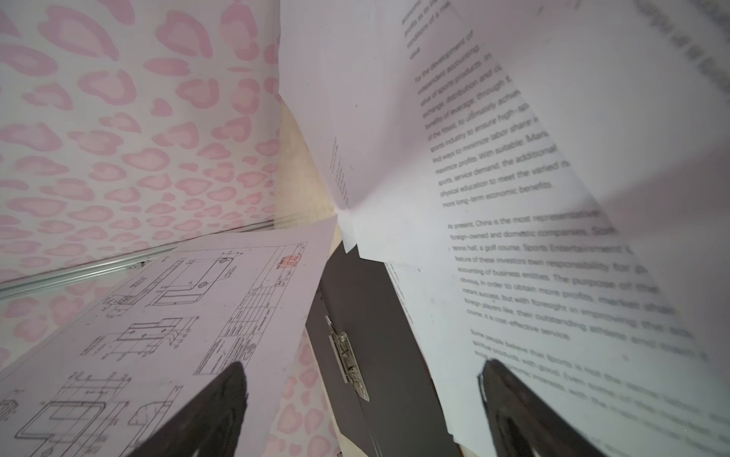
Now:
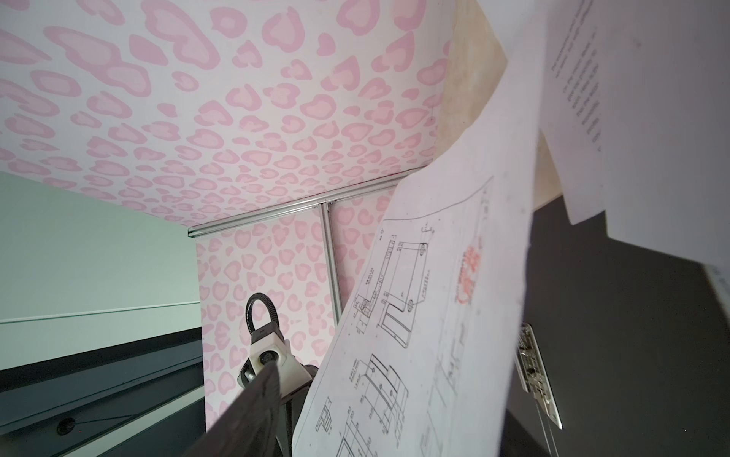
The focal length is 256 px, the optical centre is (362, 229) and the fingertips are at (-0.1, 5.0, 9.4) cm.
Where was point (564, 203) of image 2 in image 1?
[345, 244]
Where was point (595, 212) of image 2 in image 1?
[354, 245]
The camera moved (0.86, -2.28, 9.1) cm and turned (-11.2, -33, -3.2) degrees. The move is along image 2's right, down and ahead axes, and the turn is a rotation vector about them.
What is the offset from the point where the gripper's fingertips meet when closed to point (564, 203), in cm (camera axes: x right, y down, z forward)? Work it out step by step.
Match in image 1: (345, 244)
Lens distortion: small
Without the rotation = (345, 244) rotated by (11.2, 33, 3.2) degrees = (507, 194)
Parallax in x = 507 - 564 = -57 px
Pixels from centre = 507 - 362 = 145 px
Depth = (focal length * move right - pixels from centre * move ahead) / parallax = (256 * 0.86 - 145 * 9.1) / (-57) = (220.16 - 1319.5) / (-57) = -1099.34 / (-57) = 19.3 cm
Right of the camera = (x - centre x) * depth / focal length = (564 - 362) * 19.3 / 256 = 15.2 cm
Down from the camera = (y - centre y) * depth / focal length = (203 - 229) * 19.3 / 256 = -2.0 cm
From the fingertips = (right, down, depth) - fingertips = (15.2, -2.0, 19.3) - (-0.1, 5.0, 9.4) = (15.3, -7.0, 9.9) cm
If I closed now, would that point be between the fingertips? no
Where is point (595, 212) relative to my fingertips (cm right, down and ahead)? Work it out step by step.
Match in image 1: (354, 245)
Lens distortion: small
Without the rotation = (354, 245) rotated by (11.2, 33, 3.2) degrees = (519, 196)
Parallax in x = 519 - 595 = -76 px
Pixels from centre = 519 - 362 = 157 px
Depth = (focal length * move right - pixels from centre * move ahead) / parallax = (256 * 0.86 - 157 * 9.1) / (-76) = (220.16 - 1428.7) / (-76) = -1208.54 / (-76) = 15.9 cm
Right of the camera = (x - centre x) * depth / focal length = (595 - 362) * 15.9 / 256 = 14.5 cm
Down from the camera = (y - centre y) * depth / focal length = (212 - 229) * 15.9 / 256 = -1.1 cm
From the fingertips = (right, down, depth) - fingertips = (14.5, -1.1, 15.9) - (-0.1, 5.0, 9.4) = (14.6, -6.1, 6.5) cm
If I closed now, would that point be between the fingertips? no
